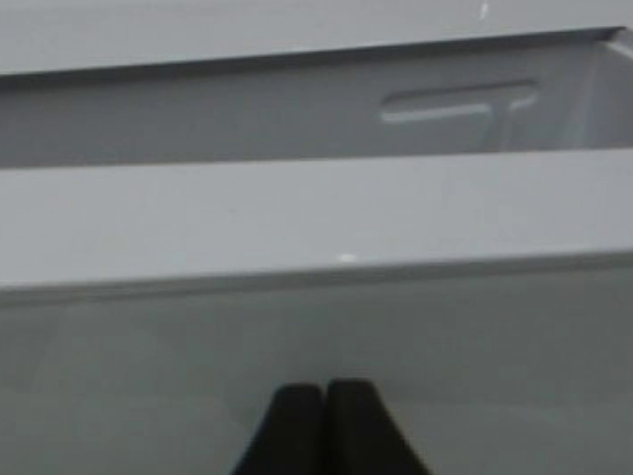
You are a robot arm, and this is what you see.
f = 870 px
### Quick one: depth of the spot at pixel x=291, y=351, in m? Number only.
0.118

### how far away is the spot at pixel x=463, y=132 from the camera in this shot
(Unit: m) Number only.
0.205

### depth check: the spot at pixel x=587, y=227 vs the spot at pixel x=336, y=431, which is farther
spot at pixel x=587, y=227

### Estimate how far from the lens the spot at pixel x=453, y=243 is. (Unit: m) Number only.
0.120

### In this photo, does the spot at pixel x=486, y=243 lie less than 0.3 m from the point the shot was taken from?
yes

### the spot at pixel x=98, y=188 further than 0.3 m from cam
no

